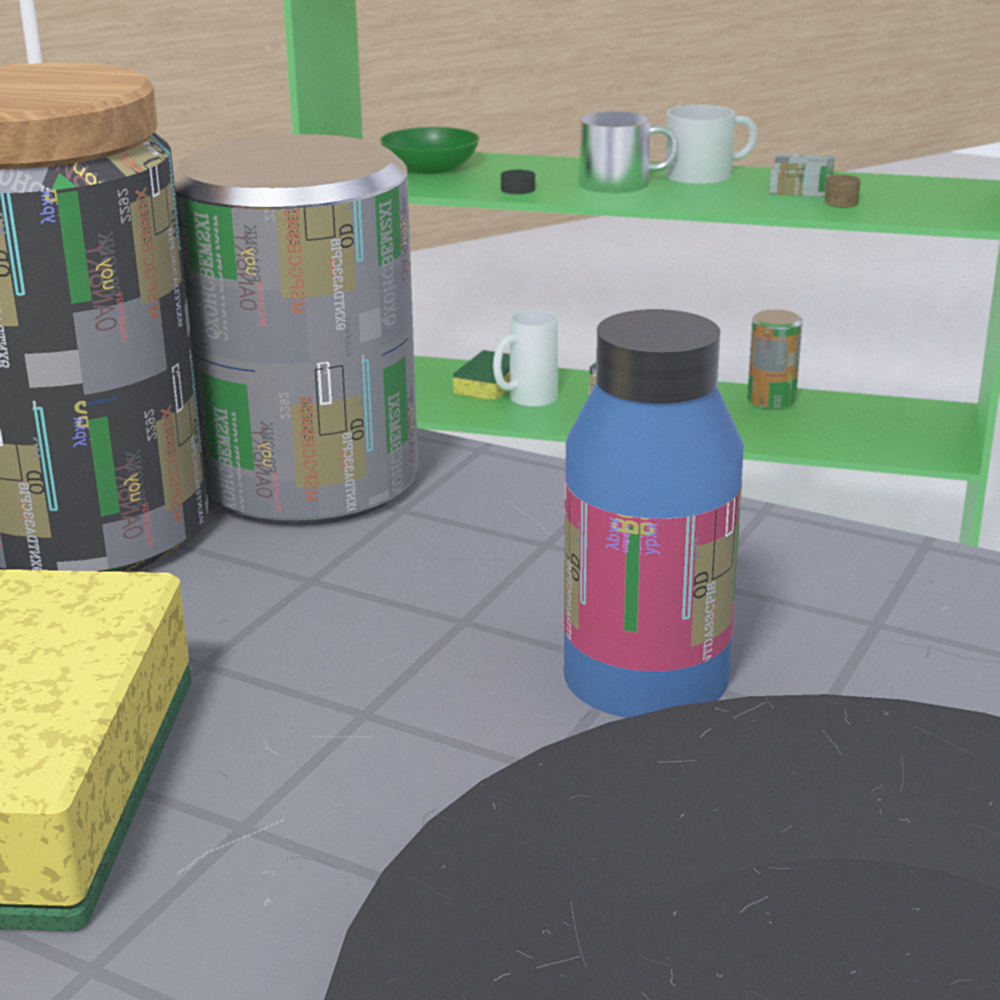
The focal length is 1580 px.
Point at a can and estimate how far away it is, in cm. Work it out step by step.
Pixel: (300, 324)
Edges: (286, 135), (326, 522)
Span in pixels = √((326 − 286)² + (522 − 135)²) = 389 px
True span ≈ 12.6 cm
Depth = focal length × true span ÷ span in pixels = 1580 × 12.6 ÷ 389 = 51.2 cm
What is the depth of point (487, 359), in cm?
220.6
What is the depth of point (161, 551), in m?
0.478
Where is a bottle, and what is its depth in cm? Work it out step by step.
Pixel: (651, 519)
Edges: (565, 512), (739, 514)
Span in pixels = √((739 − 565)² + (514 − 512)²) = 174 px
True span ≈ 4.3 cm
Depth = focal length × true span ÷ span in pixels = 1580 × 4.3 ÷ 174 = 39.0 cm
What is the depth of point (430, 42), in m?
3.605
